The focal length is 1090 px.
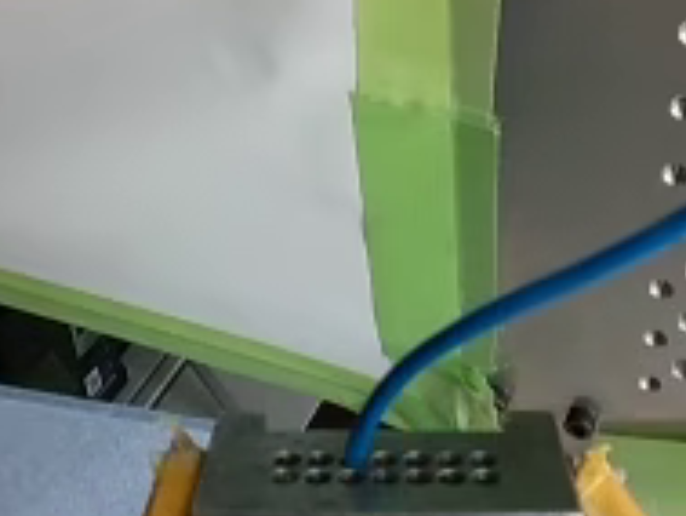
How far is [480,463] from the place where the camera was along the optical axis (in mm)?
122

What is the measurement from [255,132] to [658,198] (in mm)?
125

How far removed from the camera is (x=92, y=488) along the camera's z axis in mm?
455

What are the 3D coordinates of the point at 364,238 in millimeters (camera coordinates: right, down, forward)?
(7, -6, 353)

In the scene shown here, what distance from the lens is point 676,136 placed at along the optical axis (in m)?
0.276

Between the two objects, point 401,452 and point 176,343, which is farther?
point 176,343

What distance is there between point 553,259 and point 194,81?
0.123 meters

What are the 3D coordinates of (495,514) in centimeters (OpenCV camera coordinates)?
(1.6, 2.7, 11.2)

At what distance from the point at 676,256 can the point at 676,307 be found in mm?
20

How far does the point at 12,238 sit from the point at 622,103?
0.269 m

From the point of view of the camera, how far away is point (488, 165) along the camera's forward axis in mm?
309

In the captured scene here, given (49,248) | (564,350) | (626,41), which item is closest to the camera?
(626,41)

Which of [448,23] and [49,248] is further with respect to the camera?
[49,248]

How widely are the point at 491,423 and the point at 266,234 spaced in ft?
0.333

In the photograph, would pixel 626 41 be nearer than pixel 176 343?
Yes

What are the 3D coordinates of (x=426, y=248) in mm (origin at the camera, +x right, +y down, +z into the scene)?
(26, -3, 343)

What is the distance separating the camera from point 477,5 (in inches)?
10.92

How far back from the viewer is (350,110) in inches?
12.60

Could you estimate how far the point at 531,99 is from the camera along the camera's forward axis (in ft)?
0.948

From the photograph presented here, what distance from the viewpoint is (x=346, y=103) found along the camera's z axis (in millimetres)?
319

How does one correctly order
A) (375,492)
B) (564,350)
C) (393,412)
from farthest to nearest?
1. (393,412)
2. (564,350)
3. (375,492)

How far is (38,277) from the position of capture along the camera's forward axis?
460mm

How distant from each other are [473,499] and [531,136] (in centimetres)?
19.5
